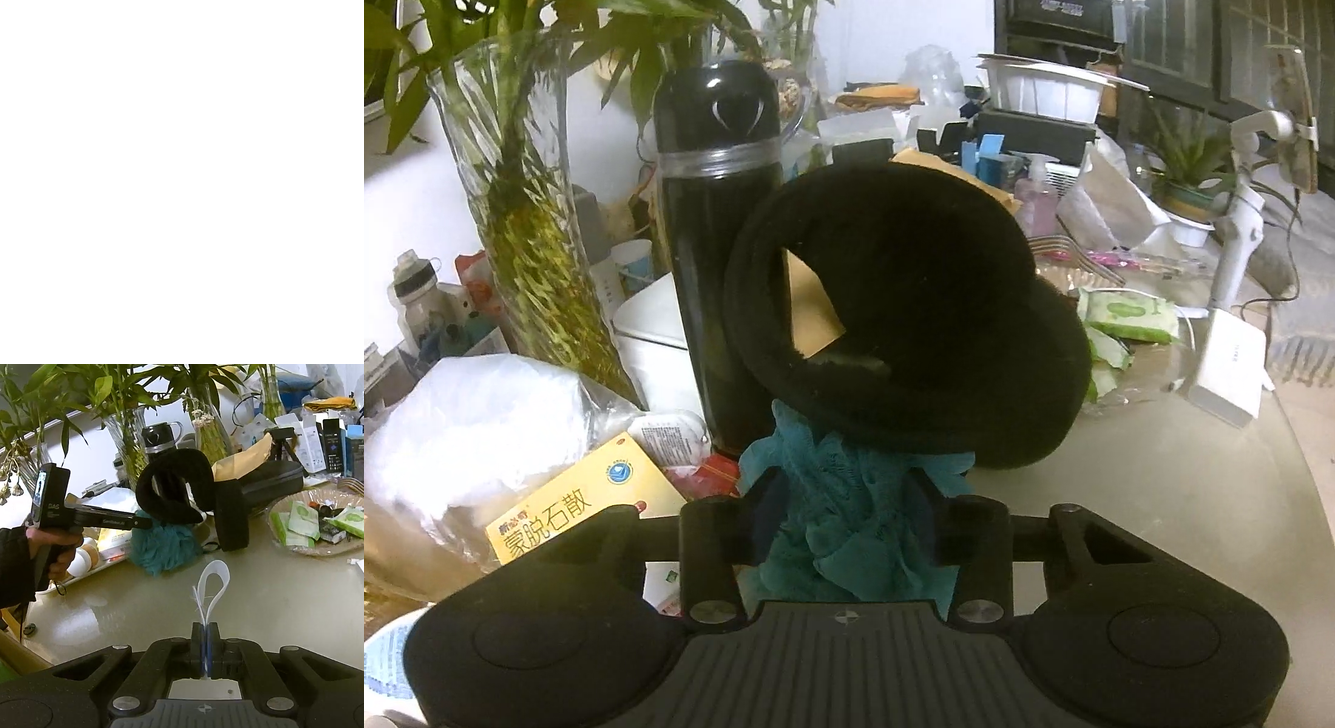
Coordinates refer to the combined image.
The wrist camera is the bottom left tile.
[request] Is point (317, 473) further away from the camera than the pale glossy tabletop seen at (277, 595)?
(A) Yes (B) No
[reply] (A) Yes
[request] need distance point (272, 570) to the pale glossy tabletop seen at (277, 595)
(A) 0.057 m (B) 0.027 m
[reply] (A) 0.057 m
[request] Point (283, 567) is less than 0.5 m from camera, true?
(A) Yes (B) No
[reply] (A) Yes
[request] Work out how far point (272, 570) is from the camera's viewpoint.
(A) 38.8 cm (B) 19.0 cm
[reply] (A) 38.8 cm
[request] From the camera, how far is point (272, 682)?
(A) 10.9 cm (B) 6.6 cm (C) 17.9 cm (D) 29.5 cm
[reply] (B) 6.6 cm
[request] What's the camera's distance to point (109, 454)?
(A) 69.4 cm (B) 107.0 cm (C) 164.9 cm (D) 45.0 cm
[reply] (B) 107.0 cm
